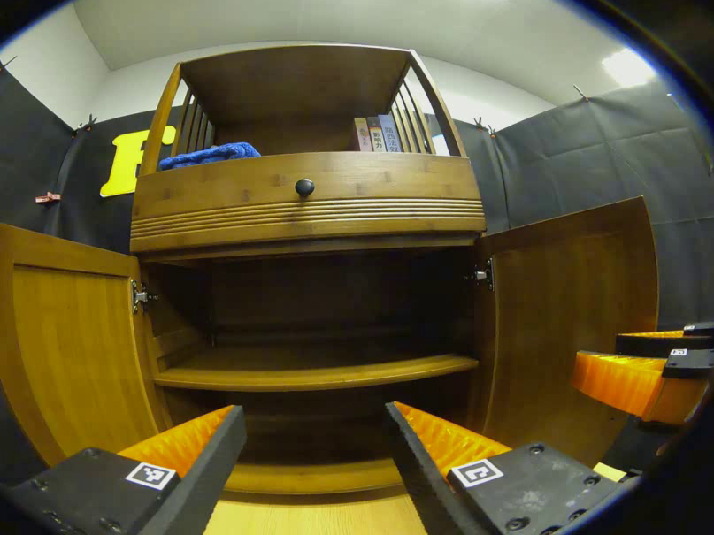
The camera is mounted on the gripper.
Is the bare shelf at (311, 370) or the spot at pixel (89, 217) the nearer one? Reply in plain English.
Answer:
Between the bare shelf at (311, 370) and the spot at pixel (89, 217), the one more in the foreground is the bare shelf at (311, 370).
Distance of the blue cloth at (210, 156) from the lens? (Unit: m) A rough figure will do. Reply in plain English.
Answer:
The camera sees the blue cloth at (210, 156) at a depth of 0.41 metres.
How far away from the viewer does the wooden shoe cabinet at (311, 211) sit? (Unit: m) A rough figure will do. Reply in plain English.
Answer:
The wooden shoe cabinet at (311, 211) lies at roughly 0.38 metres from the camera.
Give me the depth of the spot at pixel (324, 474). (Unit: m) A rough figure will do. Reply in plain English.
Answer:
Judging by eye, the spot at pixel (324, 474) is 0.42 metres from the camera.
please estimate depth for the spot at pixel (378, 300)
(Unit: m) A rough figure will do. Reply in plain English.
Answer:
The camera sees the spot at pixel (378, 300) at a depth of 0.75 metres.
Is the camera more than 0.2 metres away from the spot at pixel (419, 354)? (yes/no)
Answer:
yes
